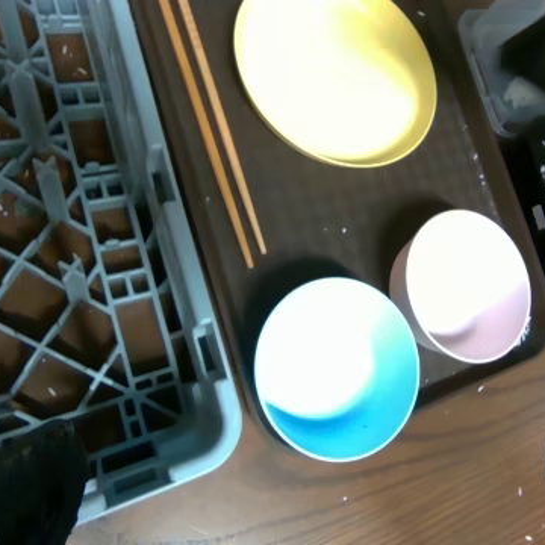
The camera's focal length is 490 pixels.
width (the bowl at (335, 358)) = 11.5 cm
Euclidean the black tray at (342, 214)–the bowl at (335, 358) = 11.6 cm
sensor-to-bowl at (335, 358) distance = 36.9 cm
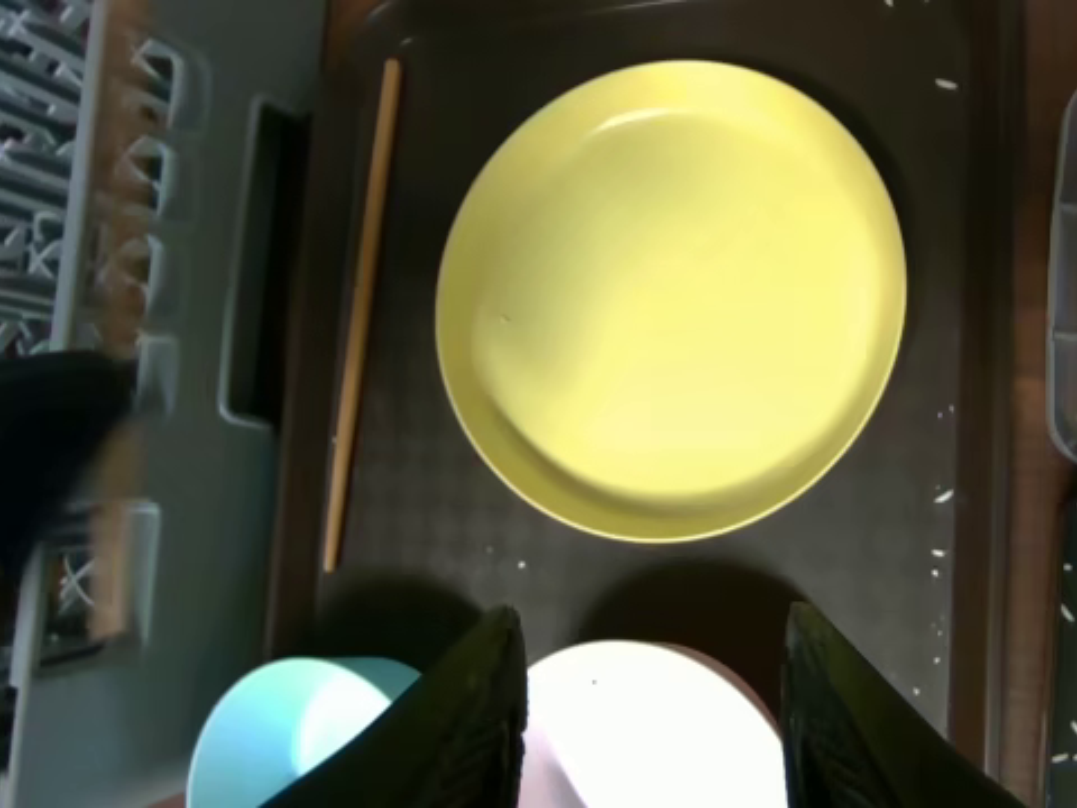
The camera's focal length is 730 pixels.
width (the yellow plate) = 18.7 cm
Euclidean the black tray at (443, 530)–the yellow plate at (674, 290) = 14.3 cm
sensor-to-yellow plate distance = 29.3 cm
